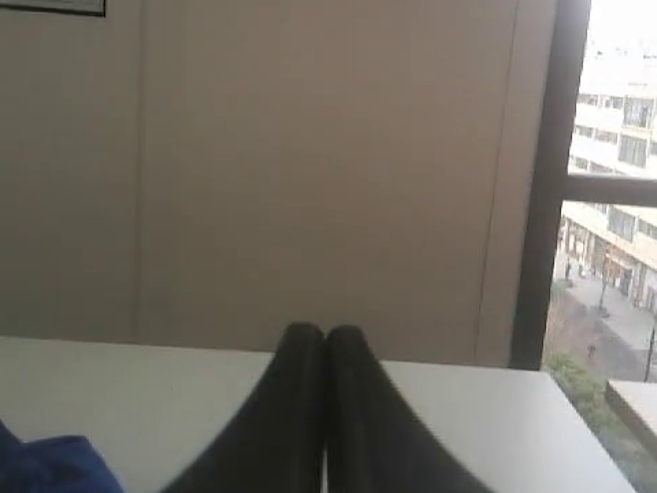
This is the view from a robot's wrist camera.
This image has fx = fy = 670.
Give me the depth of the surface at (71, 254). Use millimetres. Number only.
997
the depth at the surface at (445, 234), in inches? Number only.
40.8
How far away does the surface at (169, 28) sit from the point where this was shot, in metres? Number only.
0.926
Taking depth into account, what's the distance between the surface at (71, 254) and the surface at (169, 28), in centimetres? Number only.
35.9
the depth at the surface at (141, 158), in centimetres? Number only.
97.1
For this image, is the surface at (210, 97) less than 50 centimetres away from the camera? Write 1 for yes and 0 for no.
0
